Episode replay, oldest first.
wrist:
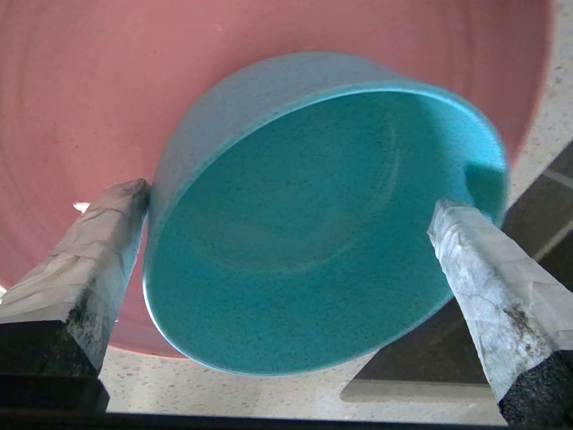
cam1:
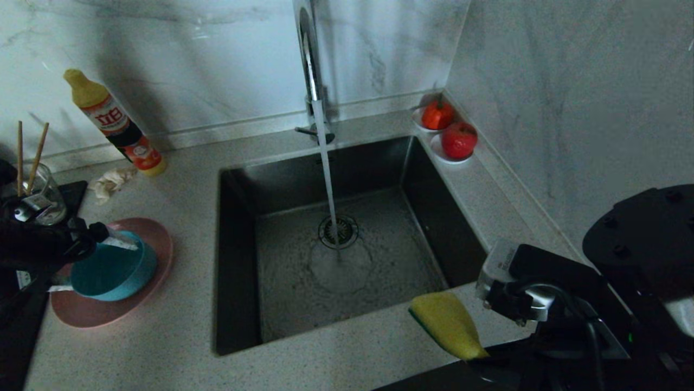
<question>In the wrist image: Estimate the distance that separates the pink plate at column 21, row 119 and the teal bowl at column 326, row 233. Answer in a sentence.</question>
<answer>distance from the pink plate at column 21, row 119 to the teal bowl at column 326, row 233 is roughly 121 mm</answer>
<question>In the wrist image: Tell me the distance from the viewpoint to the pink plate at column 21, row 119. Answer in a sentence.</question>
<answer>From where the picture was taken, the pink plate at column 21, row 119 is about 117 mm away.</answer>
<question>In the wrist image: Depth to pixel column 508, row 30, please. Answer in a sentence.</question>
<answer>Pixel column 508, row 30 lies at roughly 149 mm from the camera.</answer>
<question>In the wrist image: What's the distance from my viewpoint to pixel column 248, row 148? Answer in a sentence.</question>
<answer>The camera is separated from pixel column 248, row 148 by 149 mm.</answer>
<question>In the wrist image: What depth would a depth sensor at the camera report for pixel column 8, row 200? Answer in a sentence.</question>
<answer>The range from the camera to pixel column 8, row 200 is 125 mm.</answer>
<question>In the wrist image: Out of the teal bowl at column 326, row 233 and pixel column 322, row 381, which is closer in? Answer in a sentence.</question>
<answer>Depth-wise, of the teal bowl at column 326, row 233 and pixel column 322, row 381, the nearer is the teal bowl at column 326, row 233.</answer>
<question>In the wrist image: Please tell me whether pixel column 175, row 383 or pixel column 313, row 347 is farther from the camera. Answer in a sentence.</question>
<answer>Of pixel column 175, row 383 and pixel column 313, row 347, the one with the larger depth is pixel column 175, row 383.</answer>
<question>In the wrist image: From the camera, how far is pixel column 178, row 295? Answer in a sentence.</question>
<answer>As far as I can tell, pixel column 178, row 295 is 137 mm from the camera.</answer>
